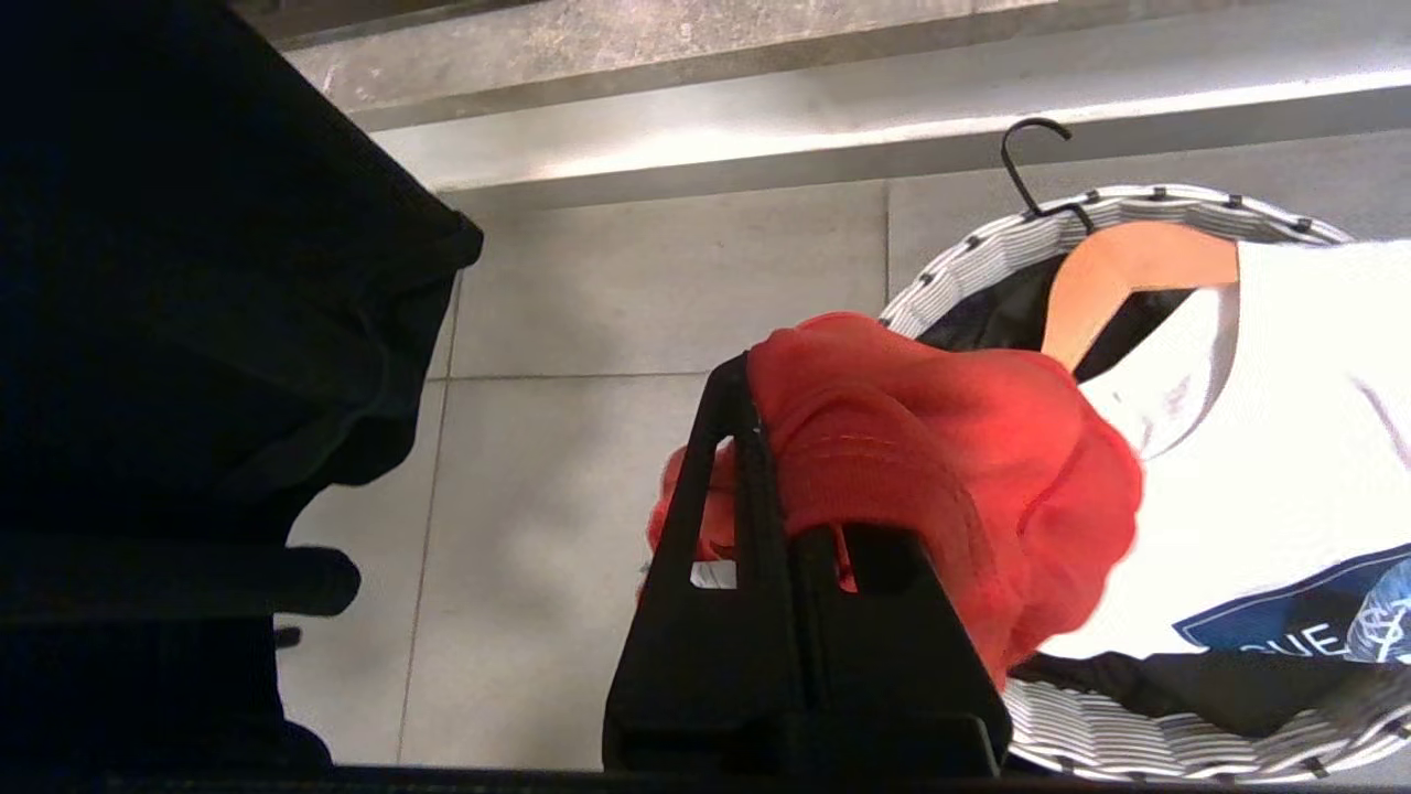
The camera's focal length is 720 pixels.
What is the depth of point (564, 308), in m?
1.029
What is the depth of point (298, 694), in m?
1.016
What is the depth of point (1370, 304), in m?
0.396
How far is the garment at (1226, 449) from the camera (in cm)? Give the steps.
True span ≈ 21.4 cm
Edge pixels: (1226, 287), (1226, 648)
Apparent span = 648 − 287 = 361 px
Depth = focal length × true span / apparent span = 720 × 21.4 / 361 = 42.7 cm
